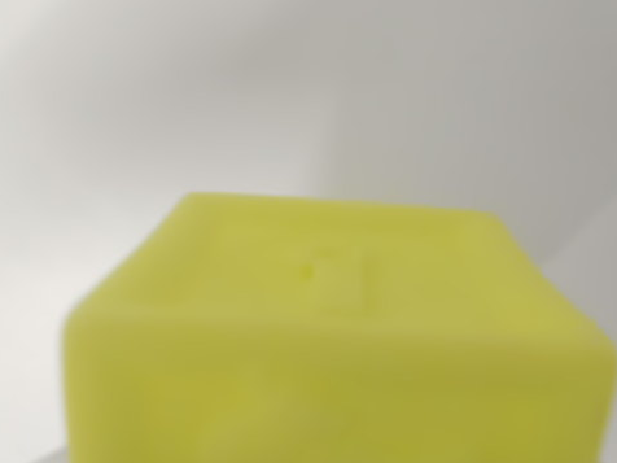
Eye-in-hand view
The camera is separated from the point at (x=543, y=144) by 0.156 m.
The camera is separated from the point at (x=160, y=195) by 0.164 m.
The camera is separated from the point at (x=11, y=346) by 0.178 m.
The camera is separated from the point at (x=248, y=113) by 0.157 m.
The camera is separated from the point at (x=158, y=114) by 0.158 m.
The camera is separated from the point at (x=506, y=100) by 0.154 m.
